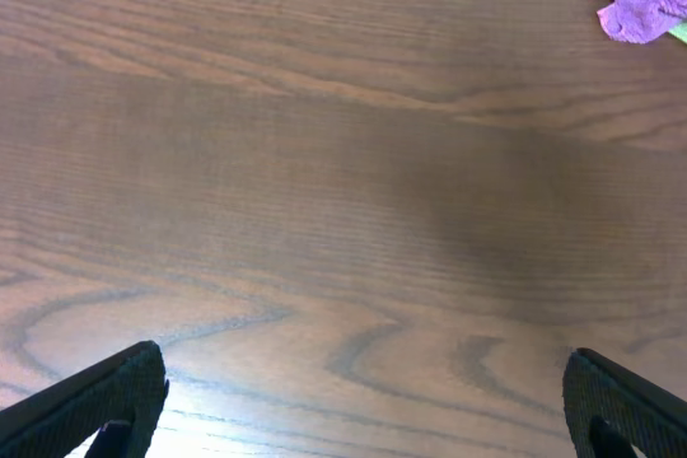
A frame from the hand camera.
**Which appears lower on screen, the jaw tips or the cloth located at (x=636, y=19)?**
The jaw tips are lower in the photo.

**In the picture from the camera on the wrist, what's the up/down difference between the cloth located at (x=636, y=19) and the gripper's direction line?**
In end-effector coordinates, the vertical delta from the gripper's pointing axis to the cloth located at (x=636, y=19) is 8.9cm up.

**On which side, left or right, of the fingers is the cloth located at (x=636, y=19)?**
To reach the cloth located at (x=636, y=19), the hand has to go right.

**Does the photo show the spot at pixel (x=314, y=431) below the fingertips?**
Yes.

